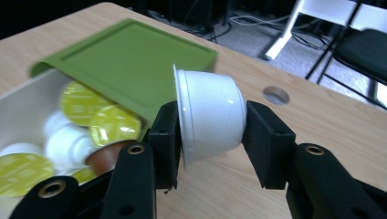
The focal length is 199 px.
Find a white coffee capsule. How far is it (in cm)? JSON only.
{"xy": [211, 118], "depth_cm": 8.8}
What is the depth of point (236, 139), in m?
0.094
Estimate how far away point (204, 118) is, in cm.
8.6
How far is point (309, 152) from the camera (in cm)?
6.7
